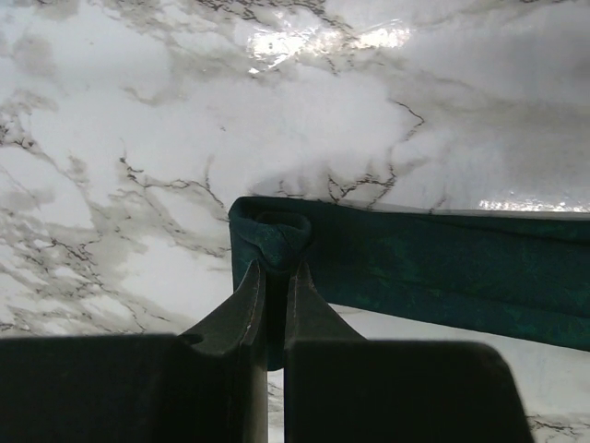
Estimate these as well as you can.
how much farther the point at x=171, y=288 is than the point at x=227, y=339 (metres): 0.15
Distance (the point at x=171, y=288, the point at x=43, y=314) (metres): 0.13
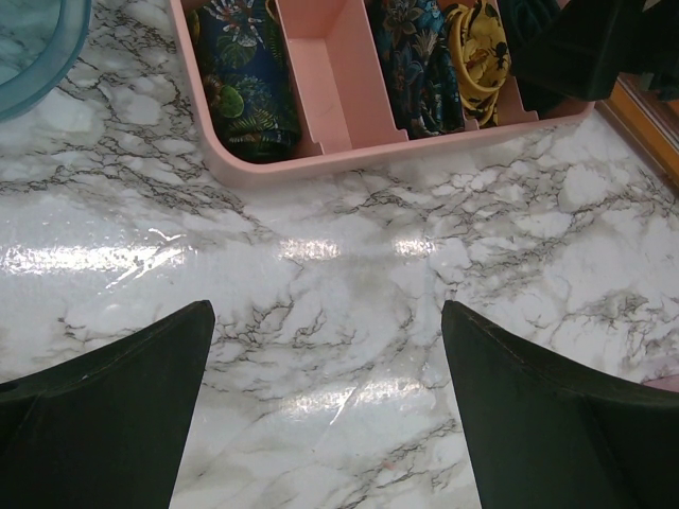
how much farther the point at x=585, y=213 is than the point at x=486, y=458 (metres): 0.33
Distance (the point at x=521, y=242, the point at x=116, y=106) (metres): 0.36
